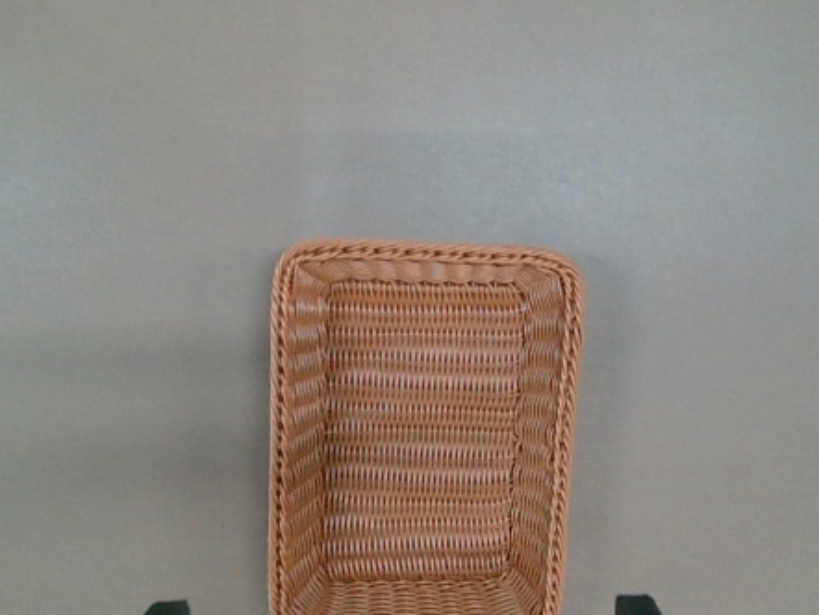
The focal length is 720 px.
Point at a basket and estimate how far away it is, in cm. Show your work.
Position in the image: (425, 360)
Opposite edges: (272, 443), (569, 448)
Size in the image = √((569 - 272)² + (448 - 443)²) = 297 px
True size ≈ 24.0 cm
Distance = focal length · true size / size in the image = 720 · 24.0 / 297 = 58.2 cm
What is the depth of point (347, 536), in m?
0.650
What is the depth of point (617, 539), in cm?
66.0
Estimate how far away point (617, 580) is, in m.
0.666
